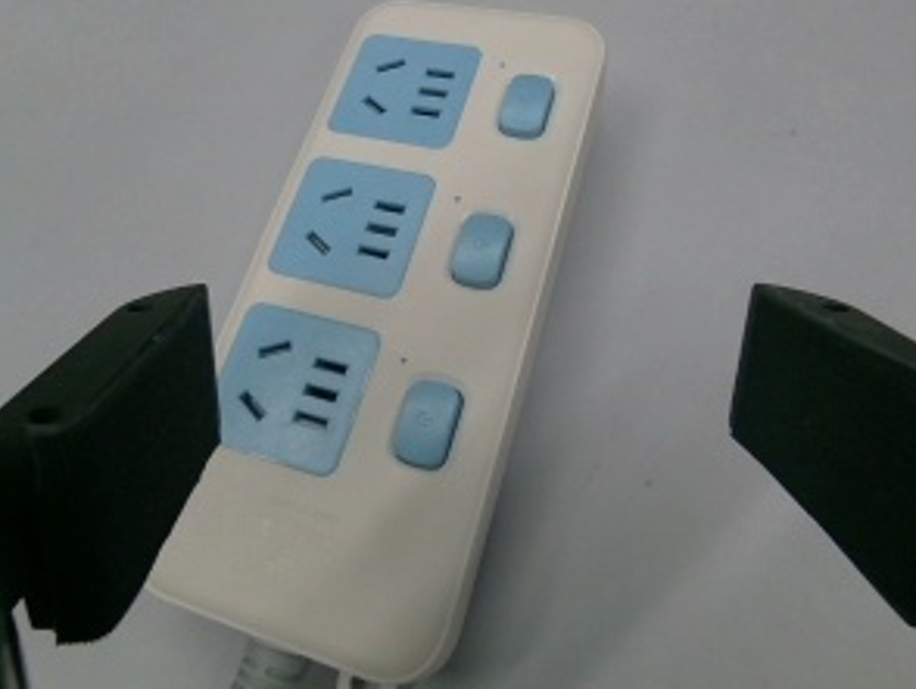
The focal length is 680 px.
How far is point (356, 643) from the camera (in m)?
0.130
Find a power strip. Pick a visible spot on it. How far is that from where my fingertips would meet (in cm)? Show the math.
Where the fingertips would meet: pixel (484, 360), depth ≈ 11.4 cm
Power strip: pixel (384, 325), depth ≈ 15.4 cm
Ahead = object depth - fingertip depth = 15.4 - 11.4 = 4.0 cm
Right of the fingertips ≈ -1.9 cm
Down from the fingertips ≈ -0.5 cm
Straight-line distance = sqrt(ahead^2 + right^2 + down^2) = sqrt(4.0^2 + (-1.9)^2 + (-0.5)^2) = 4.5 cm
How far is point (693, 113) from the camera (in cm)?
20.0
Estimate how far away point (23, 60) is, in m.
0.249
